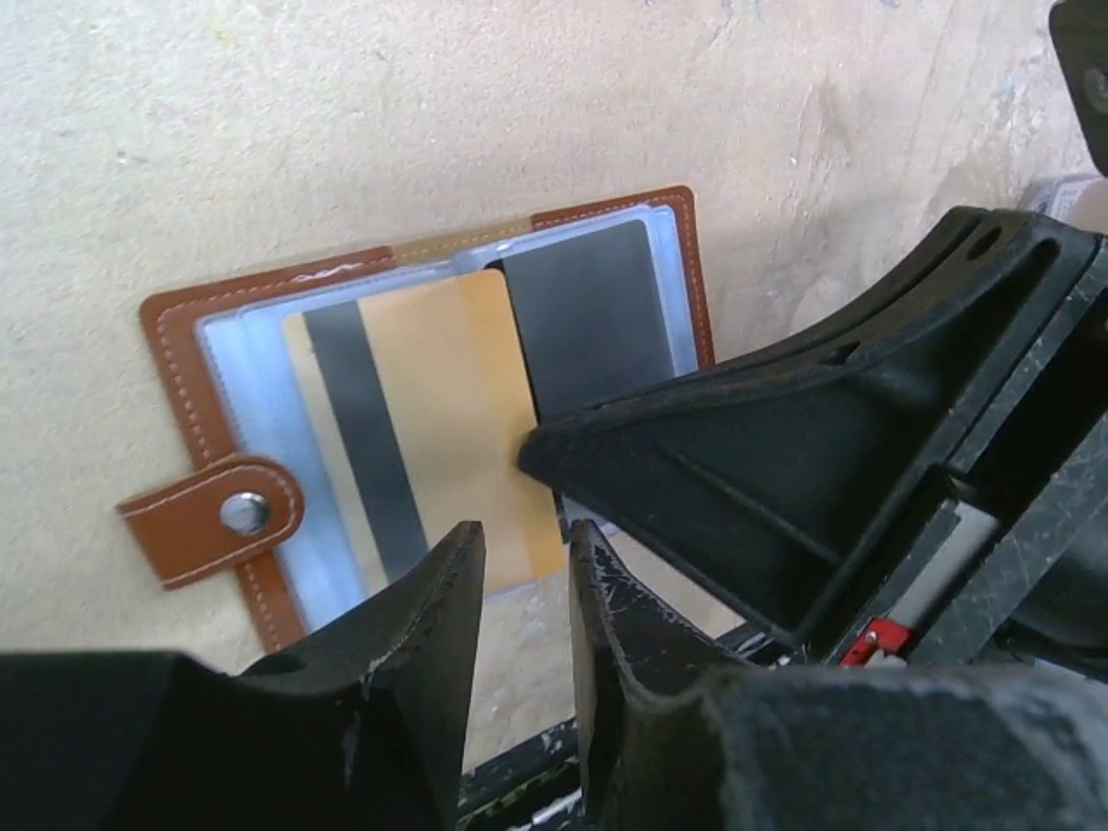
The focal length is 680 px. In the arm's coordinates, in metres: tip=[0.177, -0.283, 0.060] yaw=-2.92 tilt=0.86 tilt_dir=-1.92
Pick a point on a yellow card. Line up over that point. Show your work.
Yellow card: at (444, 390)
Spot straight below the gripper: (452, 497)
Gap right in the picture ≈ -0.003 m
Gap up in the picture ≈ 0.029 m
Picture right, in the arm's axes = (cos(yaw), sin(yaw)) = (cos(-2.92), sin(-2.92)) = (-0.976, -0.220)
Picture up, in the arm's axes = (-sin(yaw), cos(yaw)) = (0.220, -0.976)
Move = gap right · picture right + gap up · picture up = -0.003 · (-0.976, -0.220) + 0.029 · (0.220, -0.976) = (0.009, -0.028) m
Goal = tip + move = (0.177, -0.283) + (0.009, -0.028) = (0.186, -0.311) m
Length of the move = √(0.009² + (-0.028)²) = 0.029 m
Lined up before the move (within 0.02 m)? 0.029 ≥ 0.02, so no
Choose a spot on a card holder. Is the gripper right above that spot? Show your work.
Card holder: at (184, 355)
Spot straight below the gripper: (452, 497)
Gap right in the picture ≈ -0.061 m
Gap up in the picture ≈ 0.039 m
Picture right, in the arm's axes = (cos(yaw), sin(yaw)) = (cos(-2.92), sin(-2.92)) = (-0.976, -0.220)
Picture up, in the arm's axes = (-sin(yaw), cos(yaw)) = (0.220, -0.976)
Move = gap right · picture right + gap up · picture up = -0.061 · (-0.976, -0.220) + 0.039 · (0.220, -0.976) = (0.068, -0.025) m
Goal = tip + move = (0.177, -0.283) + (0.068, -0.025) = (0.245, -0.308) m
Length of the move = √(0.068² + (-0.025)²) = 0.072 m
Lined up (within 0.02 m)? 0.072 ≥ 0.02, so no
